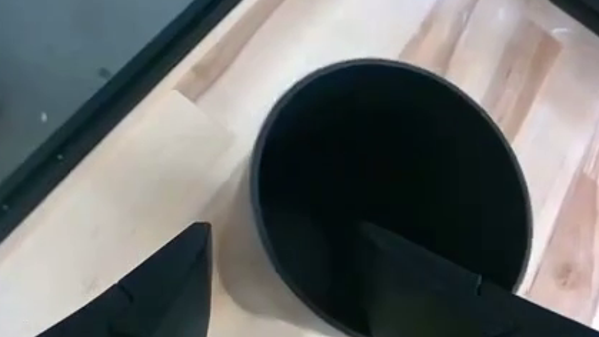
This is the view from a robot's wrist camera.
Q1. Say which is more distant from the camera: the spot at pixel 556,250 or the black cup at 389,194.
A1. the spot at pixel 556,250

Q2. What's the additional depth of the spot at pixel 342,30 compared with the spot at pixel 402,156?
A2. 13.4 cm

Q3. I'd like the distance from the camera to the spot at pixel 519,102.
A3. 32.1 cm

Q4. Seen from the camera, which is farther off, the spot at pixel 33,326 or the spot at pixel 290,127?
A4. the spot at pixel 33,326

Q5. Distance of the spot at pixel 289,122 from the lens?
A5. 14.4 cm

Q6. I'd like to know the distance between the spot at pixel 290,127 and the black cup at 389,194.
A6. 4.9 cm

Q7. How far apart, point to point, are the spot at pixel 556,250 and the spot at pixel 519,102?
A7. 9.7 cm

